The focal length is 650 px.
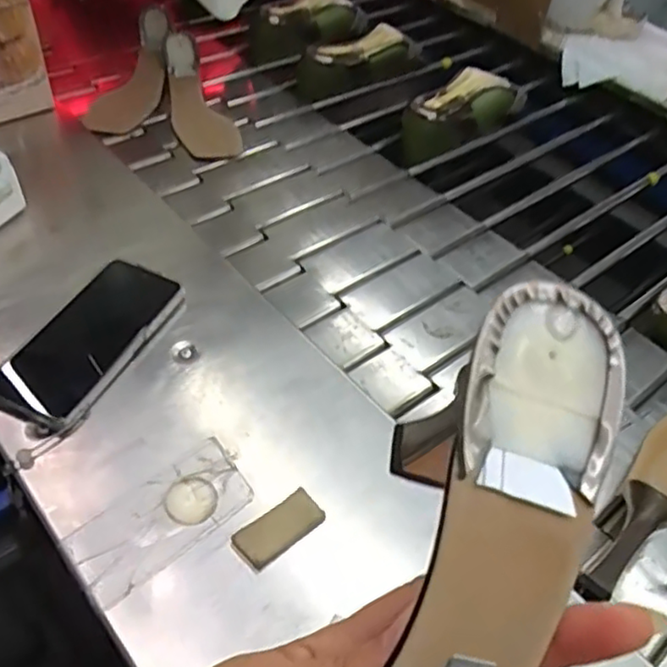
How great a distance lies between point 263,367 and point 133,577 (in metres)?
0.195

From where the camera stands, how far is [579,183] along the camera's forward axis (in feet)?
2.863

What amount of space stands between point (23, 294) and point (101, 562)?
0.920 feet

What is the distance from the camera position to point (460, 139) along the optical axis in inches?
35.16

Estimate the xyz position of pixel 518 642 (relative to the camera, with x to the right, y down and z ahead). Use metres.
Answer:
(0.048, 0.079, 0.166)

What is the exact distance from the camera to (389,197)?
0.804 metres

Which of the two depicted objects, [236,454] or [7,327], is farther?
[7,327]

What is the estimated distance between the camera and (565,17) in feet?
3.518

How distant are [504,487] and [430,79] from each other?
1013mm

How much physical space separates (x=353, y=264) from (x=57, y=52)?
60.3 cm

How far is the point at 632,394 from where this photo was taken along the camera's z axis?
24.13 inches

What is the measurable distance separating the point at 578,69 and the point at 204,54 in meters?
0.595

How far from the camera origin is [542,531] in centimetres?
16.6

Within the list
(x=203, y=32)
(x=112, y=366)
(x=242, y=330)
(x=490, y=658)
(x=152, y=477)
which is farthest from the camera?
(x=203, y=32)

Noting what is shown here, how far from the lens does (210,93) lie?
1.027m

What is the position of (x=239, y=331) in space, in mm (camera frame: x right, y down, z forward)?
(-83, -2, 570)

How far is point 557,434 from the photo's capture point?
6.91 inches

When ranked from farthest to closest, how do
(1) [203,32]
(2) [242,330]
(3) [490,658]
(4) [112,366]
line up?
(1) [203,32] > (2) [242,330] > (4) [112,366] > (3) [490,658]

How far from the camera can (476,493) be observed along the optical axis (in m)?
0.163

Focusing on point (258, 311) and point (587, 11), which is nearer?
point (258, 311)

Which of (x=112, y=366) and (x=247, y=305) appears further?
(x=247, y=305)

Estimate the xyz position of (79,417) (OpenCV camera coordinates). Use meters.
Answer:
(-0.191, 0.063, 0.486)

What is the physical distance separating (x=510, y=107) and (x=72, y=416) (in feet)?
2.479
